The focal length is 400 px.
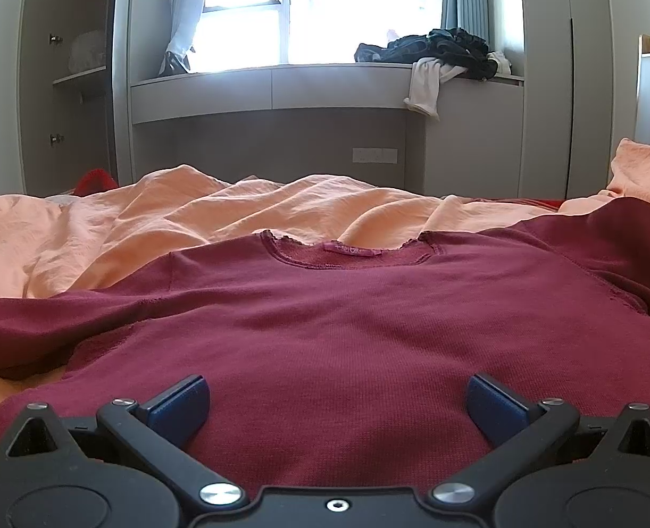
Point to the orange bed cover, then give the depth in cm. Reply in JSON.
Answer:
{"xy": [68, 236], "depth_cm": 50.7}

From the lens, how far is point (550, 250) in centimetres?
32.3

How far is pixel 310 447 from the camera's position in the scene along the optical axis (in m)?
0.124

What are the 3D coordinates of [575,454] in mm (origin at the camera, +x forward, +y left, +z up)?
(77, -62, -47)

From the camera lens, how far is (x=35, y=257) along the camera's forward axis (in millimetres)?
472

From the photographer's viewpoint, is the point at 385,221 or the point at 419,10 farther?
the point at 419,10

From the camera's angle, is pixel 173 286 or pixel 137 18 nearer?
pixel 173 286

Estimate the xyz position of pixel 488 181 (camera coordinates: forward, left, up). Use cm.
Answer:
(169.2, -74.4, 38.7)

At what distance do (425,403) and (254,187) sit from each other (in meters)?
0.595

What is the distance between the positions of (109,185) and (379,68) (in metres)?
1.176

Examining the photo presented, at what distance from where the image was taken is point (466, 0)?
1.777 m

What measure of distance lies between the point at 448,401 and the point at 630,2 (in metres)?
2.179

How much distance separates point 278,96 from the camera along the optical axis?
1630 mm

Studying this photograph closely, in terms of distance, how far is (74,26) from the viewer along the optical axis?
63.39 inches

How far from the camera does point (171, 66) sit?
1717 mm

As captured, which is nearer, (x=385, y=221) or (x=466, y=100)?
(x=385, y=221)

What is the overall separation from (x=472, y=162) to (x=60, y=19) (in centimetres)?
229.1

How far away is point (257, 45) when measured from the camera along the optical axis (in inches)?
83.77
